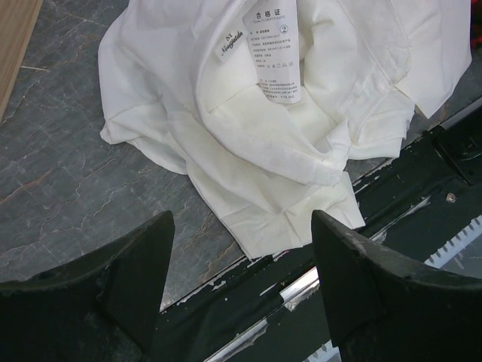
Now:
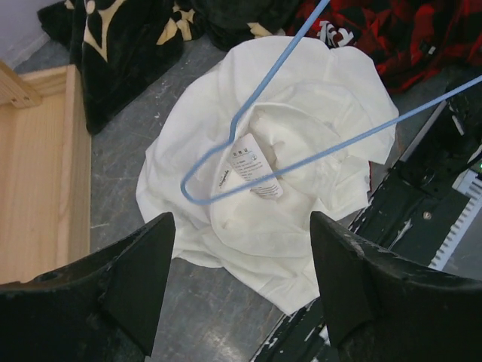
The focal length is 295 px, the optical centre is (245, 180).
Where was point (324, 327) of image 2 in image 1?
[289, 287]
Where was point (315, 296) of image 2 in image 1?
[289, 247]
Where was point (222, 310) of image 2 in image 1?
hidden
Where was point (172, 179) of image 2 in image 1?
[157, 33]
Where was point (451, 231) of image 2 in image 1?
[469, 225]
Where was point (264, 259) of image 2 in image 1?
[245, 178]
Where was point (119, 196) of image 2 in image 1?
[75, 41]
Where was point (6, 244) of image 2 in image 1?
out of view
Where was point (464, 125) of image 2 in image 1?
out of view
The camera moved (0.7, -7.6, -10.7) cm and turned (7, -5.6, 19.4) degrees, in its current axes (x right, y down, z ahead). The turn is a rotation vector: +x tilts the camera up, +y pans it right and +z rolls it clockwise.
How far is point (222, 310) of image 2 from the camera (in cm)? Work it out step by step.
Match in image 1: hidden, so can't triangulate
Depth ≈ 40.5 cm
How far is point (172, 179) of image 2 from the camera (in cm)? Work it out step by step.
Match in image 1: (157, 33)
Lens distortion: small
Corrected for the turn = (157, 33) rotated by (-7, 5.6, -19.4) degrees = (156, 108)
Disparity in y = 108 - 179 = -71 px
Pixels from centre = 108 - 180 = -72 px
Depth = (focal length × move down - pixels from centre × move ahead) / disparity = (295 × (-7.6) - (-72) × (-10.7)) / (-71) = (-2242 - 770.4) / (-71) = -3012.4 / (-71) = 42.4 cm
